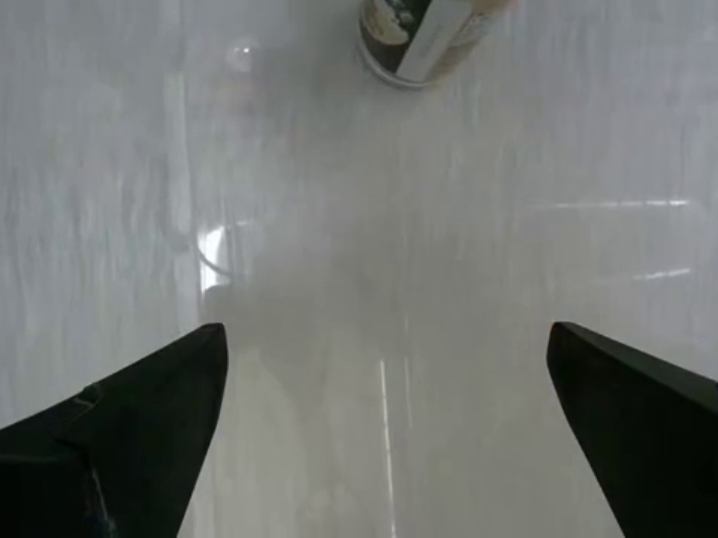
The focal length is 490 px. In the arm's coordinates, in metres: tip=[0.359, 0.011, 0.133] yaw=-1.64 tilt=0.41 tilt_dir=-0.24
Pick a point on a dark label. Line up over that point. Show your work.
Dark label: at (388, 39)
Spot straight below the gripper: (352, 317)
Offset right in the picture ~ 0.013 m
Offset up in the picture ~ 0.122 m
Picture right, in the arm's axes = (cos(yaw), sin(yaw)) = (cos(-1.64), sin(-1.64)) = (-0.069, -0.998)
Picture up, in the arm's axes = (-sin(yaw), cos(yaw)) = (0.998, -0.069)
Move = offset right * picture right + offset up * picture up = 0.013 * (-0.069, -0.998) + 0.122 * (0.998, -0.069) = (0.121, -0.021) m
Target = tip + move = (0.359, 0.011) + (0.121, -0.021) = (0.480, -0.010) m
Length of the move = sqrt(0.121**2 + (-0.021)**2) = 0.123 m
Lined up already (within 0.02 m)? 0.123 >= 0.02, so no
